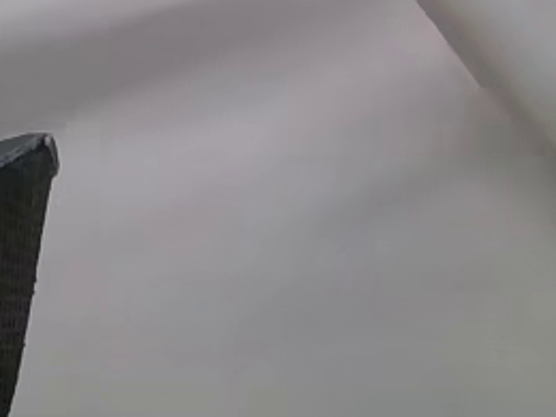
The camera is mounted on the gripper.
> Does the point at <16, 279> sit beyond the 20 cm mark from the camera? Return JSON.
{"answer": false}
> How far into the scene is the point at <37, 189>, counting from the camera, in centimeters? Return JSON.
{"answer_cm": 9.5}
> From the camera, how far is the point at <174, 88>, in centimeters? Return JSON.
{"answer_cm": 32.5}
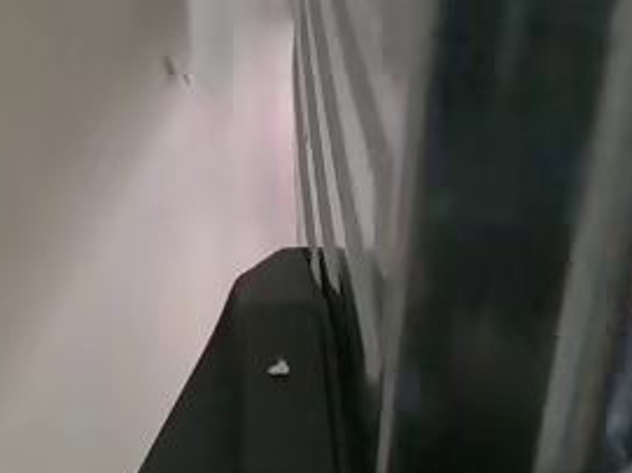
> Does the point at <311, 462> sit beyond the 20 cm mark from the camera? Return JSON.
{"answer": false}
> How far into the scene is the point at <626, 78>, counting from the camera, in centimeters? Return JSON.
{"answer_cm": 4.6}
> From the camera, how far is the point at <521, 94>, in centimeters? Return JSON.
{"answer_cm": 4.7}
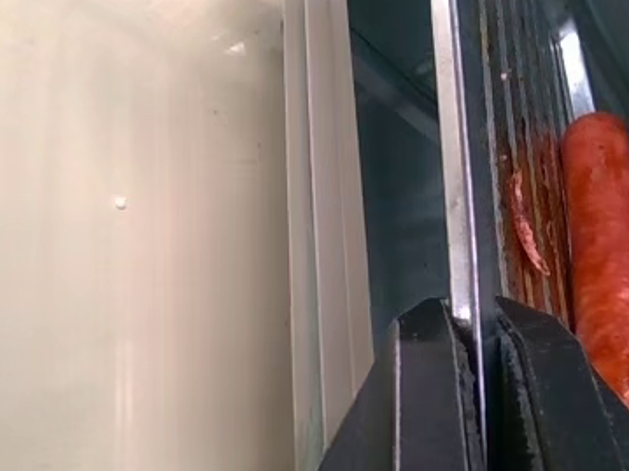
> Does the point at <519, 267> sit beyond the 20 cm mark from the camera? Return JSON.
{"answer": false}
> How far into the scene is the point at <556, 442>, counting from the camera, in centimeters? Return JSON.
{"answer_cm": 6.1}
> From the camera, how far is the point at <582, 428>, in centimeters? Return JSON.
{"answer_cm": 6.3}
